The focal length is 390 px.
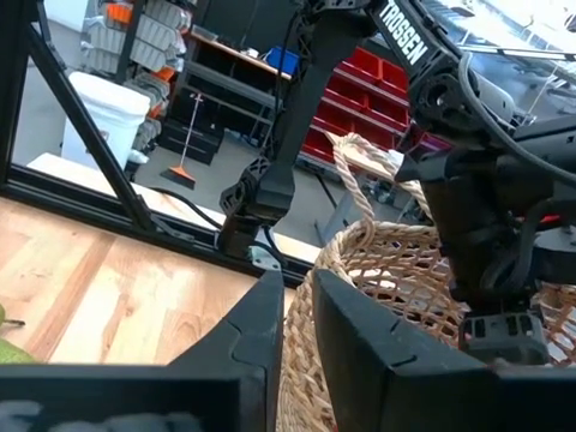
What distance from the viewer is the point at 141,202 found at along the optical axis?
0.543m

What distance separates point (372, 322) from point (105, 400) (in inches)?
2.02

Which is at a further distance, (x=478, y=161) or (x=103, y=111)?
(x=103, y=111)

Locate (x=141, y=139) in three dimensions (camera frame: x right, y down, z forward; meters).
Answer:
(-0.986, -0.510, 2.518)

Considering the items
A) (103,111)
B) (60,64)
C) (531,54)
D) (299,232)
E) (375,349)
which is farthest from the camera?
(531,54)

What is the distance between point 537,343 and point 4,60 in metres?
0.590

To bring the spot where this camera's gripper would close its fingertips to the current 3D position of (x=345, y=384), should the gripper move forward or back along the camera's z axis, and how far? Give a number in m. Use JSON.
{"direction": "back", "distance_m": 0.031}

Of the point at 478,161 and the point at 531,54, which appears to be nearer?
the point at 478,161

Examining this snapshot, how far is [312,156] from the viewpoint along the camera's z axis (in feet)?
12.240

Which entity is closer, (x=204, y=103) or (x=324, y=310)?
(x=324, y=310)

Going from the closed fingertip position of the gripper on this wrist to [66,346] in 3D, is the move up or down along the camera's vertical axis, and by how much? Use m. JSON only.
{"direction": "down", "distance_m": 0.107}

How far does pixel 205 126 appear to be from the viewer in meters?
3.517

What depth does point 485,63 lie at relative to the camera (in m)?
4.831

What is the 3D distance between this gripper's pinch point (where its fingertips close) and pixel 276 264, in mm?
523

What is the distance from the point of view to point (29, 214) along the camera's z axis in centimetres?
49.5

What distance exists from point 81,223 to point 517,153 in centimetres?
52.0

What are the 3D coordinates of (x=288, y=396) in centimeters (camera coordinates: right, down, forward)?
(0.0, 17.8, 38.1)

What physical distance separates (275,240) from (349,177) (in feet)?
1.105

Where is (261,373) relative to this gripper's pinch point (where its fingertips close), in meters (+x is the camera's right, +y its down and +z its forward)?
(-0.006, 0.003, -0.055)

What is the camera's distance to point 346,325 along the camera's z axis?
2.97 inches

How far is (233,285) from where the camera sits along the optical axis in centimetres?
56.9

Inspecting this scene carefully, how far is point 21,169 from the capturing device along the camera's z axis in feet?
1.760

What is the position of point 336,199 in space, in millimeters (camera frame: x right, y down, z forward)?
(461, -156, 3804)

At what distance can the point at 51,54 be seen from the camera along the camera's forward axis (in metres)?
0.441

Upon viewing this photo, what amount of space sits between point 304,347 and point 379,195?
3522mm

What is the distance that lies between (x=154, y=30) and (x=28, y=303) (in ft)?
7.106

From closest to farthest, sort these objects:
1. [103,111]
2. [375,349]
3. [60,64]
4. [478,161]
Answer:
[375,349] < [478,161] < [60,64] < [103,111]
